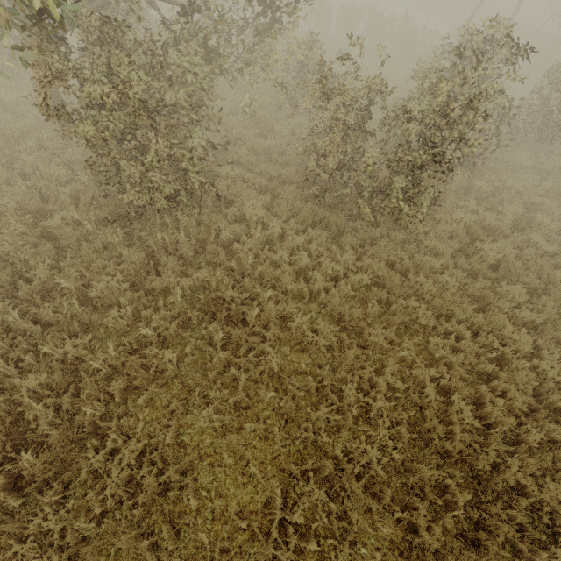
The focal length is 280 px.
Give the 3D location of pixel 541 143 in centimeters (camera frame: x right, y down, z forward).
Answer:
(1092, -575, 1175)

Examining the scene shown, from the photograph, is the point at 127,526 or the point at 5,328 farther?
the point at 5,328

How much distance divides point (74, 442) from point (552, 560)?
272 inches

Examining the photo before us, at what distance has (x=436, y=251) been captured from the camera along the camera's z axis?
24.4 feet

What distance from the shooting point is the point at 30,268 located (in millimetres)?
5484

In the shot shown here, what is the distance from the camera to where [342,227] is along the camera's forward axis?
24.7ft

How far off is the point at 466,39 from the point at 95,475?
13.2m

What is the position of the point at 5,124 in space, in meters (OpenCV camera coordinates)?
(-8.14, -4.63, 8.30)

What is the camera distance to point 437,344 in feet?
19.7

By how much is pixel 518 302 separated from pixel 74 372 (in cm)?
936

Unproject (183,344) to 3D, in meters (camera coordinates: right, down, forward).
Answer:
(-1.85, 1.21, 5.34)

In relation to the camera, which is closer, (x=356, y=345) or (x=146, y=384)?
(x=146, y=384)

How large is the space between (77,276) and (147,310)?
135 cm

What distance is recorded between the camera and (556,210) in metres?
8.99

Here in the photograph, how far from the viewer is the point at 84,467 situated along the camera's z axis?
3.89m

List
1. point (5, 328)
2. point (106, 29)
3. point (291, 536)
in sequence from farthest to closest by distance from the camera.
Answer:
point (5, 328)
point (106, 29)
point (291, 536)

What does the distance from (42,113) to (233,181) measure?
4746 millimetres

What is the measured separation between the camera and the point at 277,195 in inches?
326

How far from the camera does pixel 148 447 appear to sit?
431 cm

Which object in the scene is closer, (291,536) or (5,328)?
(291,536)

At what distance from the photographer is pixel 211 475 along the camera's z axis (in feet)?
13.8

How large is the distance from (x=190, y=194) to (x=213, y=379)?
4402mm

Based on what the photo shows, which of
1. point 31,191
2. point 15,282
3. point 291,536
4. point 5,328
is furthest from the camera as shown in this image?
point 31,191
